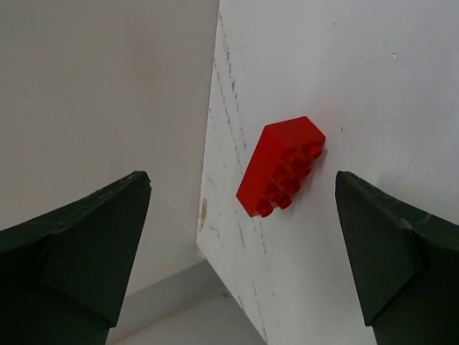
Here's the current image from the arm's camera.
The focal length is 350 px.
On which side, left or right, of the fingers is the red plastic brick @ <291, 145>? To reach the red plastic brick @ <291, 145>, the hand has to go right.
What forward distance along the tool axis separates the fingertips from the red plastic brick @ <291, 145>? Only counting the approach direction, the red plastic brick @ <291, 145> is forward of the fingertip plane by 0.031 m.
